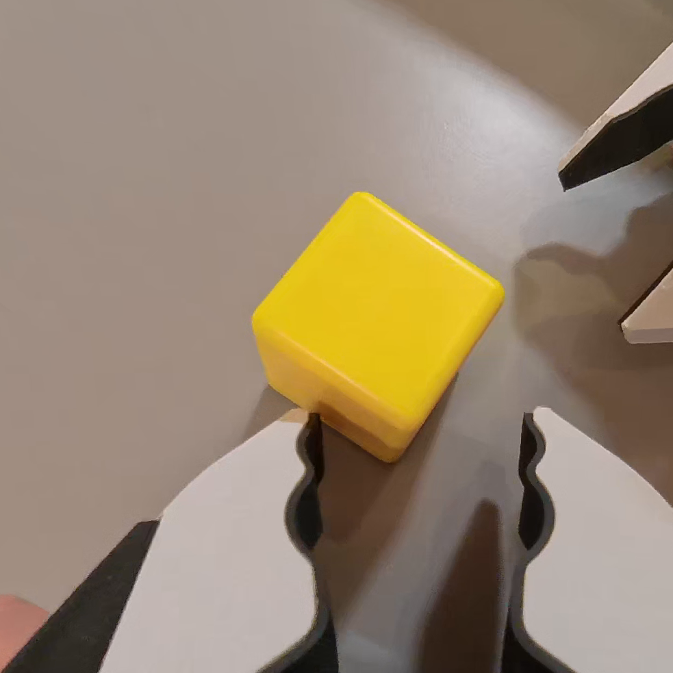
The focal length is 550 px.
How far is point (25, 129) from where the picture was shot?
0.186 m

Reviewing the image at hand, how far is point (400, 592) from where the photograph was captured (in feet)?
0.441

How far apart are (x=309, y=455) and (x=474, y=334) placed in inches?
1.76

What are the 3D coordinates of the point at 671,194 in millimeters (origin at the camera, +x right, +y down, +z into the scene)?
(117, -48, 188)

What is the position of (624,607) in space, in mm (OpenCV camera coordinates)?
(39, 37, 64)

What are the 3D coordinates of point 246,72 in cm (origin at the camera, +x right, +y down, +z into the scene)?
(-2.4, -7.6, 19.8)

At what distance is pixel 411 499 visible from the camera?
14.5 cm

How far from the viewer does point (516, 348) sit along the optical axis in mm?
164

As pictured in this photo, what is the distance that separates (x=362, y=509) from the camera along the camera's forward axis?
0.143 metres

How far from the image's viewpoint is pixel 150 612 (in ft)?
0.244

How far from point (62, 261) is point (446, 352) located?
0.111 m

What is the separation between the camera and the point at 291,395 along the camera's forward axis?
147 mm

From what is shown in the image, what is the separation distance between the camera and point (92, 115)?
189 millimetres

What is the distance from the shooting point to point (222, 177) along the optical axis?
0.183 m

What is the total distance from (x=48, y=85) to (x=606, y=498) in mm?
189
